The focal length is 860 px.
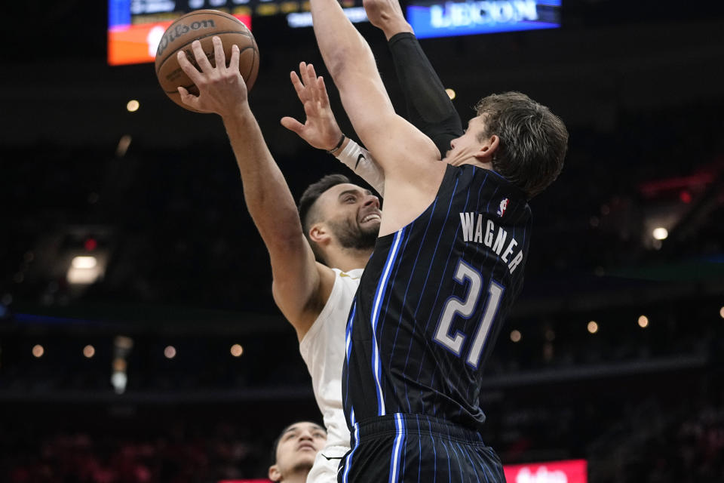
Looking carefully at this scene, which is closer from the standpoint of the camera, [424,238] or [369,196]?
[424,238]

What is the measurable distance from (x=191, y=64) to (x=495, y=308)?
1.20 metres

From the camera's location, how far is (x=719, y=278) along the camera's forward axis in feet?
53.0

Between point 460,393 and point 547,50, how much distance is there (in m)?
15.1

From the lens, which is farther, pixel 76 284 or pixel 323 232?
pixel 76 284

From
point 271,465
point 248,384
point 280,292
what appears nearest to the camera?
point 280,292

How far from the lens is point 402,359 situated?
7.48 ft

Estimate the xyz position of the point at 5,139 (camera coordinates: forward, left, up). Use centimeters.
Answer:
(1902, 791, 227)

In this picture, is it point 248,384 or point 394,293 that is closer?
point 394,293

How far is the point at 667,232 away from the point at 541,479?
760 cm

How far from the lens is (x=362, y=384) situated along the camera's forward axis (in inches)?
90.9

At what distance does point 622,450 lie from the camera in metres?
15.5

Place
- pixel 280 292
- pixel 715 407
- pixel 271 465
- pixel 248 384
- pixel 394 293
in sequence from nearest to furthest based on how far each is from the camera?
pixel 394 293, pixel 280 292, pixel 271 465, pixel 715 407, pixel 248 384

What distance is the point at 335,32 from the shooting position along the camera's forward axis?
266 cm

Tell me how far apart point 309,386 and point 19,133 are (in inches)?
338

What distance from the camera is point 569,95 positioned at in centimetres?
1744

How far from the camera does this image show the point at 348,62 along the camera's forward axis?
8.50 ft

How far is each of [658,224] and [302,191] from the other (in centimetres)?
661

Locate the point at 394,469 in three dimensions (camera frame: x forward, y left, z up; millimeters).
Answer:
(2156, -81, -572)

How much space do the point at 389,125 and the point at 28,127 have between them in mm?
18471

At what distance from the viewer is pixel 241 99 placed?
2.65 m

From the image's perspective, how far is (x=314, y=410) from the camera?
18.3 metres

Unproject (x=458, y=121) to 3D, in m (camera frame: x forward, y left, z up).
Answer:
(2.86, -0.32, 0.40)
